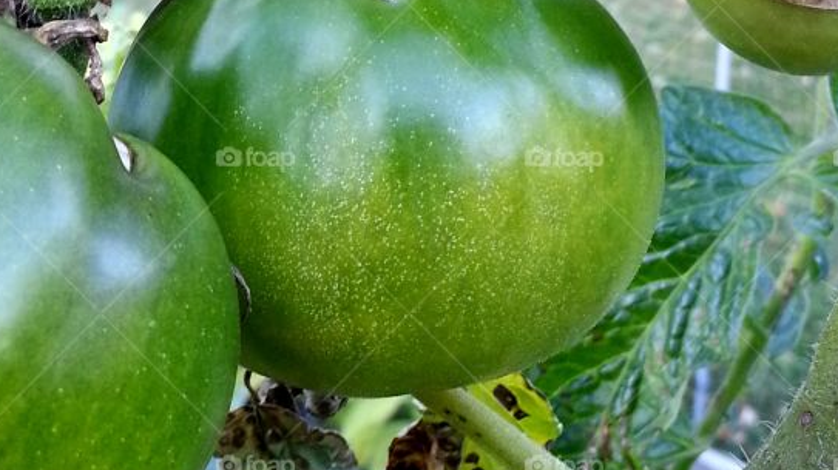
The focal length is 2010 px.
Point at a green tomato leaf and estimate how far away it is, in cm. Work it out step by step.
Pixel: (698, 264)
Endpoints: (568, 456), (784, 122)
Size in the image = √((784 - 568)² + (456 - 122)²) = 398 px
Real size ≈ 7.0 cm
Depth = focal length · real size / size in the image = 2010 · 7.0 / 398 = 35.4 cm
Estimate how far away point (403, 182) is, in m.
0.259
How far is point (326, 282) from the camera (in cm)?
25.8
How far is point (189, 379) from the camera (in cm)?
22.8
